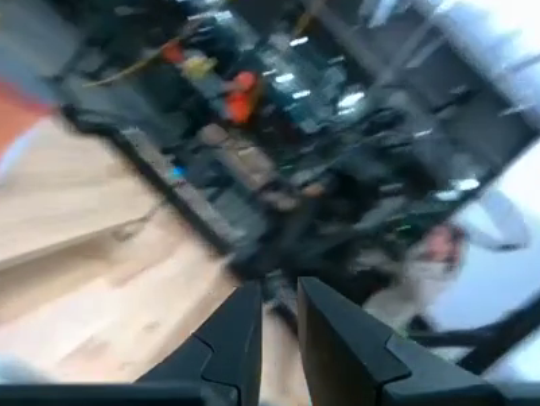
What is the depth value of the spot at x=414, y=54?

3777 mm from the camera.

Compare the depth of the spot at x=446, y=31 and the spot at x=158, y=247; which is closer to the camera?

Should be the spot at x=158, y=247.

depth from camera for the spot at x=376, y=0

3737 mm from the camera.

